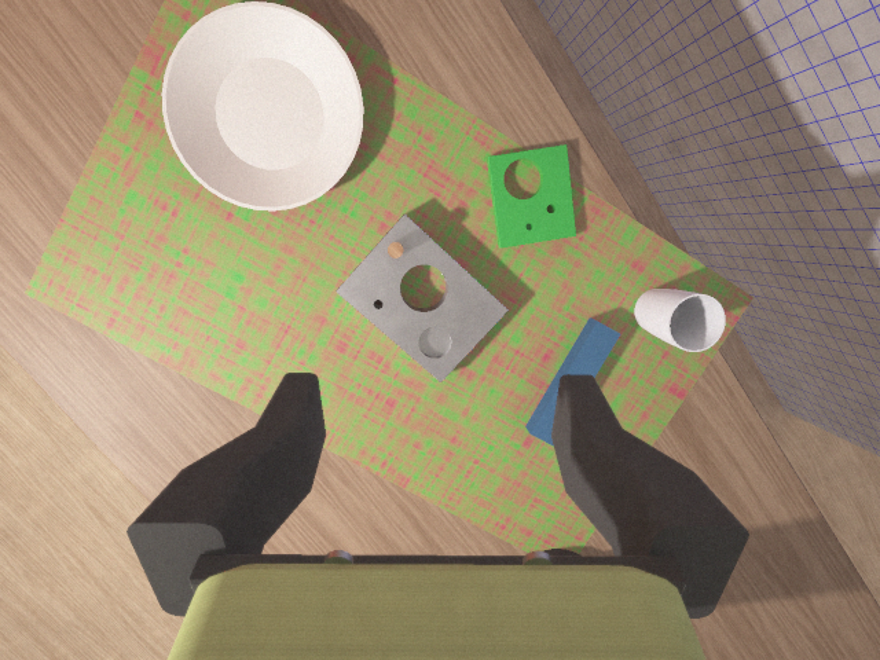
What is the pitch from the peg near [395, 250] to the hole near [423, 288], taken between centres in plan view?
~40 millimetres
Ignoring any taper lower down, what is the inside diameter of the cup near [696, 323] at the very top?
~44 millimetres
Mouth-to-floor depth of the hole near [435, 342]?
~7 millimetres
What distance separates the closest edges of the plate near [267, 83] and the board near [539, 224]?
~106 millimetres
